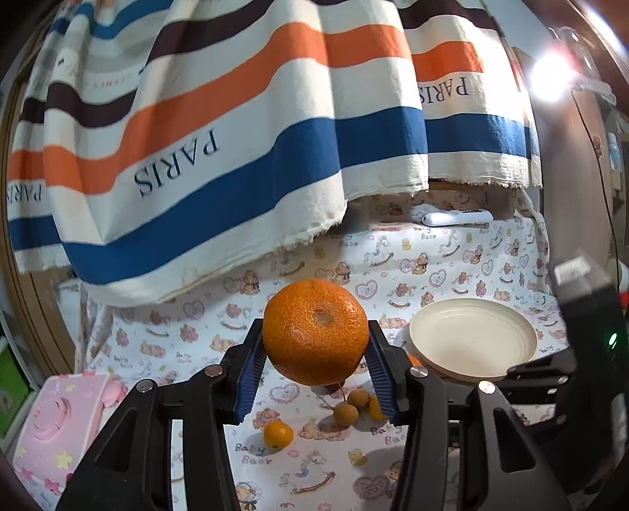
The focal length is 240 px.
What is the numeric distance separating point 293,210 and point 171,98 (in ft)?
0.759

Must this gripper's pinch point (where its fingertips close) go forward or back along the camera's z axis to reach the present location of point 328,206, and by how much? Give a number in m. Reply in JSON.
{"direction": "forward", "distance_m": 0.106}

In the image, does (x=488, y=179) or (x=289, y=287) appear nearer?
(x=289, y=287)

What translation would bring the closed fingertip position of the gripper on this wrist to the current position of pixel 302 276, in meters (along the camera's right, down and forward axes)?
(-0.015, -0.015, 0.214)

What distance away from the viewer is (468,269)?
0.381m

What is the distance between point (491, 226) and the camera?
362 millimetres

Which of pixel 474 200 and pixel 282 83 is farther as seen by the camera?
pixel 474 200

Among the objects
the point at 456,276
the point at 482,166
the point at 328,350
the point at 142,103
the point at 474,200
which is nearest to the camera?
the point at 328,350

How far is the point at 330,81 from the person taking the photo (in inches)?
9.72

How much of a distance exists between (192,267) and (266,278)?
109 millimetres

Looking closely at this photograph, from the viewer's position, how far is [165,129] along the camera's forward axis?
0.760ft

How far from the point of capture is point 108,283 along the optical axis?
22.9cm

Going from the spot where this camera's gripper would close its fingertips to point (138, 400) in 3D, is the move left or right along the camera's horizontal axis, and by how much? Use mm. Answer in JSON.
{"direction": "left", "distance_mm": 58}

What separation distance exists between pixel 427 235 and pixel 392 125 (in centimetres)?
18.1

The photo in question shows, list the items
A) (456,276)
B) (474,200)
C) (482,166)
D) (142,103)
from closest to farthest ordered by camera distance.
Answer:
(142,103) < (482,166) < (456,276) < (474,200)

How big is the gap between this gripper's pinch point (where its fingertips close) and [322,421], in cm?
14.8

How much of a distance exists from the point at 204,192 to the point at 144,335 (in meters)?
0.256

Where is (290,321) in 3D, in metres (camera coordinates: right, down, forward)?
(-0.009, 0.024, 0.096)

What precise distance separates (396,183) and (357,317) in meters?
0.228

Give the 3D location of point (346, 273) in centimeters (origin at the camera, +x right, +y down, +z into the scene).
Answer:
(5.0, 1.6, 35.2)

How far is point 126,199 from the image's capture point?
233 millimetres

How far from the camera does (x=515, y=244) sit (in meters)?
0.383

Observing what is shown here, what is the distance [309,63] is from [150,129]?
0.677 feet

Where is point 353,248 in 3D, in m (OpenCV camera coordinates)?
(0.058, -0.020, 0.342)

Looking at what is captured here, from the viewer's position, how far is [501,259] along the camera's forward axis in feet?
1.268

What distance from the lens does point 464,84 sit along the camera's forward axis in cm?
24.8

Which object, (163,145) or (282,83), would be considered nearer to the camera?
(282,83)
